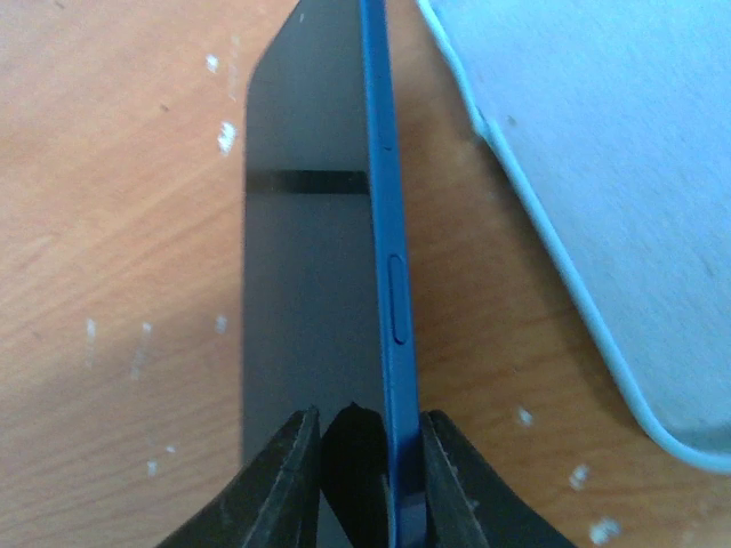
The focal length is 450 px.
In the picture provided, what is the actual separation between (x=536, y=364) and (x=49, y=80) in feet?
0.90

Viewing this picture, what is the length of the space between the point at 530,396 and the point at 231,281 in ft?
0.33

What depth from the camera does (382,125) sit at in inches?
3.79

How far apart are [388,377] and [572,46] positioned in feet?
0.33

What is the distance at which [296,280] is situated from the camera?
4.69 inches

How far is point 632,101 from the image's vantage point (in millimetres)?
107

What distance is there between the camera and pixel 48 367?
185mm

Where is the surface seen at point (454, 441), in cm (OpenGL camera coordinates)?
(1.6, -2.8, -7.6)

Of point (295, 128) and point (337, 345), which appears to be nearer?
point (337, 345)

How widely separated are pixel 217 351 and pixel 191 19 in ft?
0.48

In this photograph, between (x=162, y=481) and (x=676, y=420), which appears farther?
(x=162, y=481)

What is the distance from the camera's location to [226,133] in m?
0.17

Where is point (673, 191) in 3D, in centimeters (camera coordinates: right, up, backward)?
(7.0, 1.9, -10.0)

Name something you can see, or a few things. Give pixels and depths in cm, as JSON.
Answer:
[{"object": "phone", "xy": [383, 228], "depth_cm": 8.9}]

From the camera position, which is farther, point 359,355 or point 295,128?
point 295,128

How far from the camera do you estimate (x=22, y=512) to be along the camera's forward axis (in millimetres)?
173

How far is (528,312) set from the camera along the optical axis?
111 mm

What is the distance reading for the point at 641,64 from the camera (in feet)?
0.35
